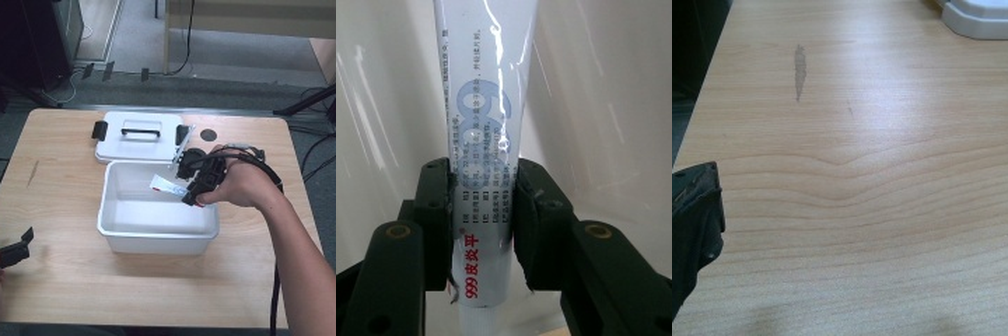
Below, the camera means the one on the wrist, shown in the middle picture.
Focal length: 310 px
Input: Next: the point at x=355, y=108 or the white ointment tube located at x=482, y=105, which is closer to the camera?
Output: the white ointment tube located at x=482, y=105
Input: How much farther than the point at x=514, y=80 is the point at x=396, y=83 from the camera in millimetres?
Output: 134 mm
Input: I'd like to know how much farther the point at x=406, y=175 is than the point at x=546, y=244 from where the camera is. (in millimetres)
Output: 143 mm
Input: Camera-to-point at x=615, y=128 range in millimetres?
Output: 227 mm
